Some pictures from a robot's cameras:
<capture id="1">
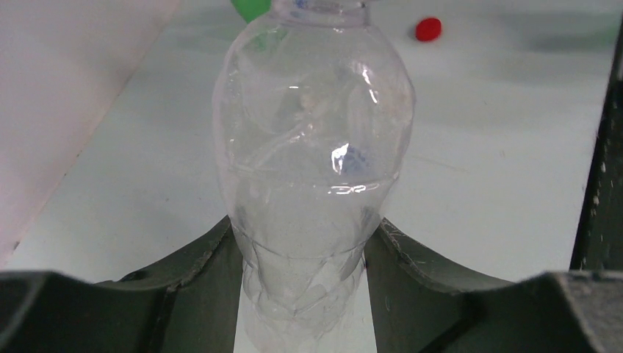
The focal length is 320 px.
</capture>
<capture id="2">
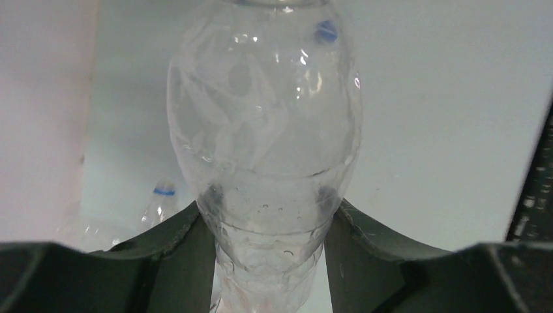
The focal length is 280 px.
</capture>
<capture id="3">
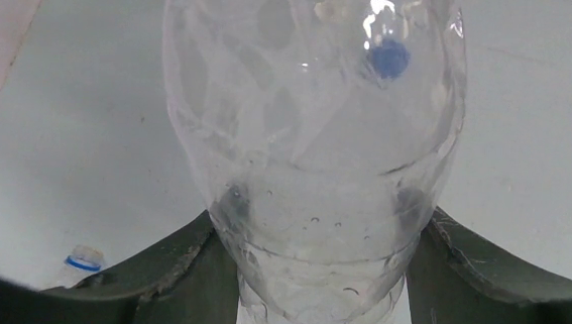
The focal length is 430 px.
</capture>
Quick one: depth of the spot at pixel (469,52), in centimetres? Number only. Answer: 32.9
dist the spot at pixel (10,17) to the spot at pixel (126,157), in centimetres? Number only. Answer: 29.0
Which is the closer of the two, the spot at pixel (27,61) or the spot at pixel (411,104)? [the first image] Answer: spot at pixel (411,104)
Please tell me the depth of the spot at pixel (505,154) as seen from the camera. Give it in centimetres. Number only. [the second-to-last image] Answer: 26.1
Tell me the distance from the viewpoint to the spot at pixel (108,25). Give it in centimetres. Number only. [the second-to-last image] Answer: 53.8
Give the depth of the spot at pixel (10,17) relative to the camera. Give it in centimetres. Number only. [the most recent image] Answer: 59.3
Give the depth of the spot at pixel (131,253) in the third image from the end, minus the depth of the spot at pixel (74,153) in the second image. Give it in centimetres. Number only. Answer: -16.4
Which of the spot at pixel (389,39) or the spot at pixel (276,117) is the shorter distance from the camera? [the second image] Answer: spot at pixel (389,39)
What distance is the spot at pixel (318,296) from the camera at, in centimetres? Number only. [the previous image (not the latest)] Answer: 35.3
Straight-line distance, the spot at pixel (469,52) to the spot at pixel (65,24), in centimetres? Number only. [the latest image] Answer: 49.0
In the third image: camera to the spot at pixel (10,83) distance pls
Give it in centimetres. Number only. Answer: 59.1
